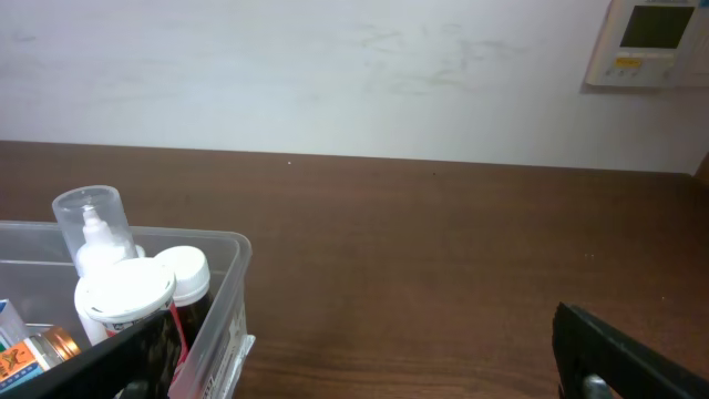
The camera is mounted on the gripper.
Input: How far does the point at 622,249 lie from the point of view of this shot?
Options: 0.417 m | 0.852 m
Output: 0.417 m
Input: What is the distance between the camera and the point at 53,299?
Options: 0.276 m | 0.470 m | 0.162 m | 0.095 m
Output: 0.276 m
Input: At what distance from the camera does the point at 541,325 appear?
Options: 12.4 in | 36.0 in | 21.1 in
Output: 12.4 in
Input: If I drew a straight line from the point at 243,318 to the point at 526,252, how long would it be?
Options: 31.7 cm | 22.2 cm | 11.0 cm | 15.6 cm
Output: 31.7 cm
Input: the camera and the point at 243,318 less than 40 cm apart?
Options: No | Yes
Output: Yes
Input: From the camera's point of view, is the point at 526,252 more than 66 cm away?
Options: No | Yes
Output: No
